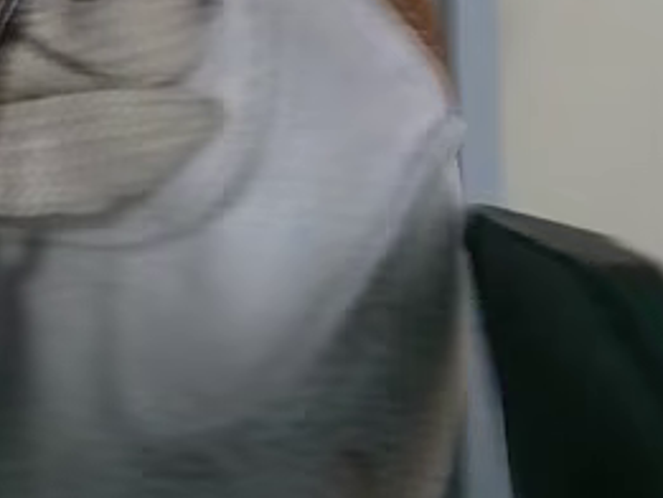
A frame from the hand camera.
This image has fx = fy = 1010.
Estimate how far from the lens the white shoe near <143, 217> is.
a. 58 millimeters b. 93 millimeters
b

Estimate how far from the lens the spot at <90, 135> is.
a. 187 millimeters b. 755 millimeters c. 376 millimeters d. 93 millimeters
d

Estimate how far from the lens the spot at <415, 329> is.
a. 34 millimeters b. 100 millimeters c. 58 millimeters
b

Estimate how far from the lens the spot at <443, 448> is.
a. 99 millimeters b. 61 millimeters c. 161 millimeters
a

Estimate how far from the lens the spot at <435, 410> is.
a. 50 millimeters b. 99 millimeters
b

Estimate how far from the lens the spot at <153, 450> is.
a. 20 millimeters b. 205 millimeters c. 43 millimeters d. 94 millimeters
d

